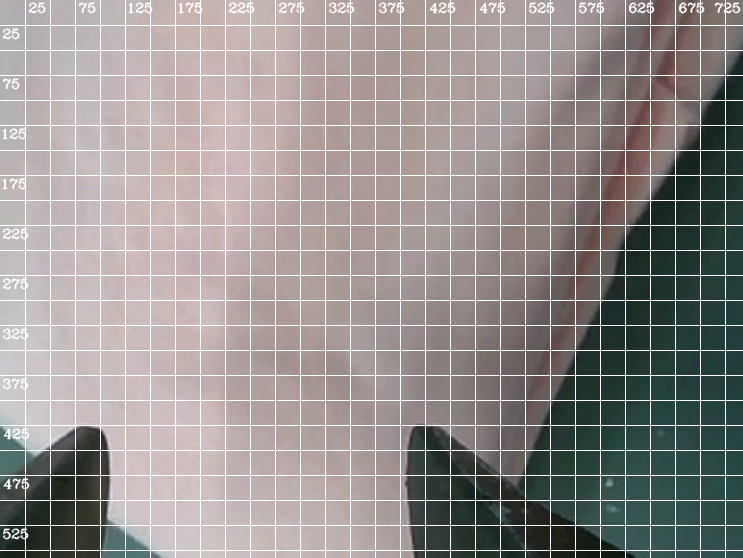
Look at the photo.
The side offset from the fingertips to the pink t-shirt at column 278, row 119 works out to 4 mm to the right.
